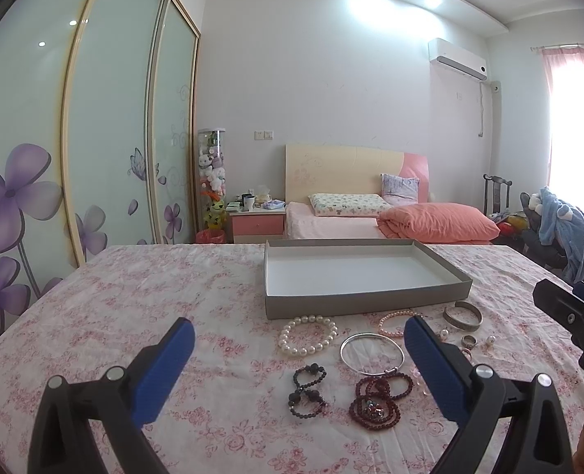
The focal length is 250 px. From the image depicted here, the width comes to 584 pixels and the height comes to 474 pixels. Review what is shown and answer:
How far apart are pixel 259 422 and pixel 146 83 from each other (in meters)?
1.756

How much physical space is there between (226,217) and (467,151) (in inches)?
110.32

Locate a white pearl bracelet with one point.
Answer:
(308, 335)

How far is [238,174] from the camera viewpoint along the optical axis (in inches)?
90.61

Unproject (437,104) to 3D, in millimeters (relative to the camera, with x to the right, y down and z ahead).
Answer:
(1586, -1503, 2171)

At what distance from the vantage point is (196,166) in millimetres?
2221

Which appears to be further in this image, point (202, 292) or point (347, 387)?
point (202, 292)

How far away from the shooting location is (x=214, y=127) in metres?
2.140

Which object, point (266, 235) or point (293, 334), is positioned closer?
point (293, 334)

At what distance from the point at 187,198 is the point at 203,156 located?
406mm

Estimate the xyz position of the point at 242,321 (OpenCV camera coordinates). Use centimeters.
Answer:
(-6.4, 10.6, 30.3)

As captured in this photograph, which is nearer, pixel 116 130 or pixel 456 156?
pixel 116 130

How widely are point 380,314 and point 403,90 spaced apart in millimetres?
2653

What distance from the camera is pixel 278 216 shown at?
2.071 meters

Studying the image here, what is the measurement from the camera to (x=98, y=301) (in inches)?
12.32

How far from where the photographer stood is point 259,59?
1.963 metres

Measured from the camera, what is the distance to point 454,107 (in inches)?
85.94

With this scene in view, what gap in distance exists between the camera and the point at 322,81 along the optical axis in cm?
207.6
